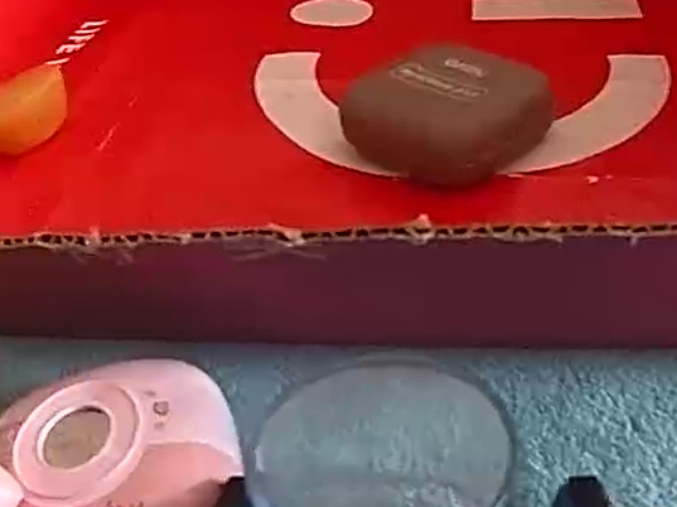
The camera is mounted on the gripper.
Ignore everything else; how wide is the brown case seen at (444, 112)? 5.8 centimetres.
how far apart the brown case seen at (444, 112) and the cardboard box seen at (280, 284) 7.5 centimetres.
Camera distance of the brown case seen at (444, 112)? 18.9 centimetres.
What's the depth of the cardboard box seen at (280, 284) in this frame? 13.7 centimetres.
